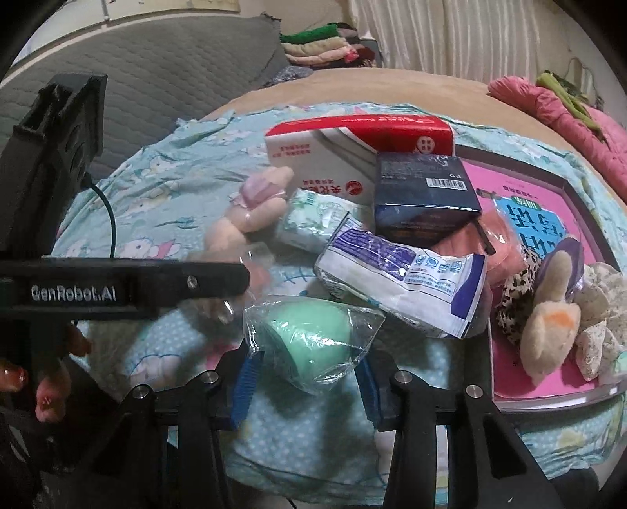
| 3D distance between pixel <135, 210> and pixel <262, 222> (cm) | 31 |
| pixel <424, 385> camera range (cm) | 7 |
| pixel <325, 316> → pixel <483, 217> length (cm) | 11 |
